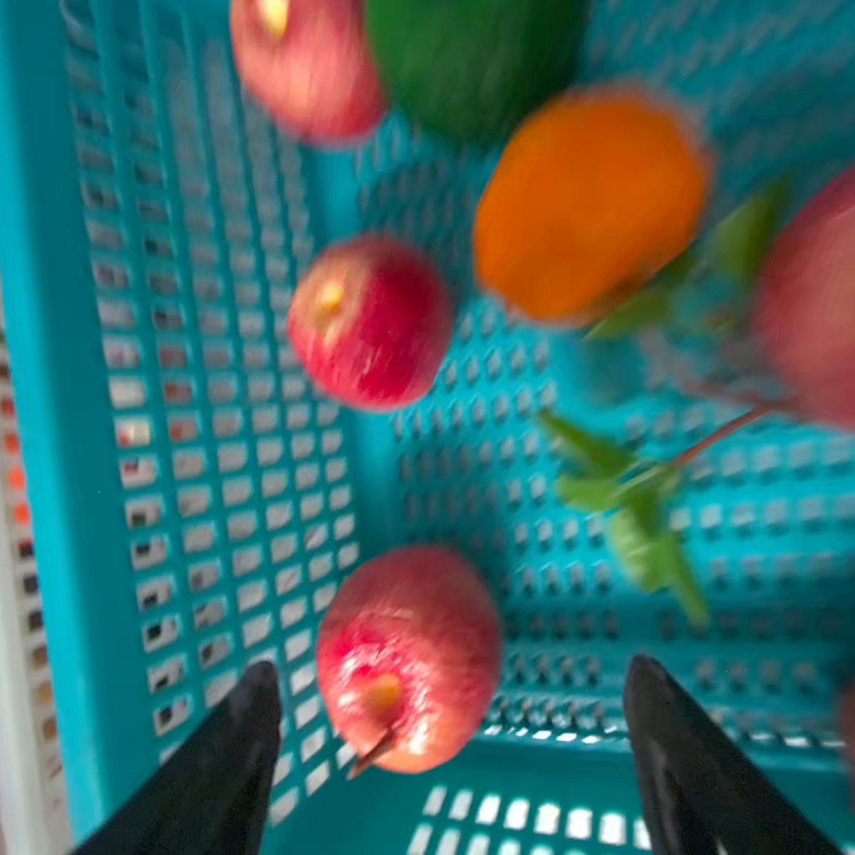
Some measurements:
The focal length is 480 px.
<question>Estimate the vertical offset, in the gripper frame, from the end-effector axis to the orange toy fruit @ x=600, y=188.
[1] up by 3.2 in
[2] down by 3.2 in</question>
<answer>[1]</answer>
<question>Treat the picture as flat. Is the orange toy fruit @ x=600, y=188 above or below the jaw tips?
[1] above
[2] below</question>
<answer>[1]</answer>
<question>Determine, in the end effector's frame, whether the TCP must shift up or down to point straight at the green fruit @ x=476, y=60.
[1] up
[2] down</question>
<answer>[1]</answer>
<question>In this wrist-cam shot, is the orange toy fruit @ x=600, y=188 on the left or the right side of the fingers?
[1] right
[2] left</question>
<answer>[1]</answer>
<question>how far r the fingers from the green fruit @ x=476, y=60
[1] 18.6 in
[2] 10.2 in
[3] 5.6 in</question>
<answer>[3]</answer>
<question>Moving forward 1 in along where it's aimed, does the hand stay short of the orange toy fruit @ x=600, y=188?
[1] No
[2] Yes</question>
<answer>[2]</answer>
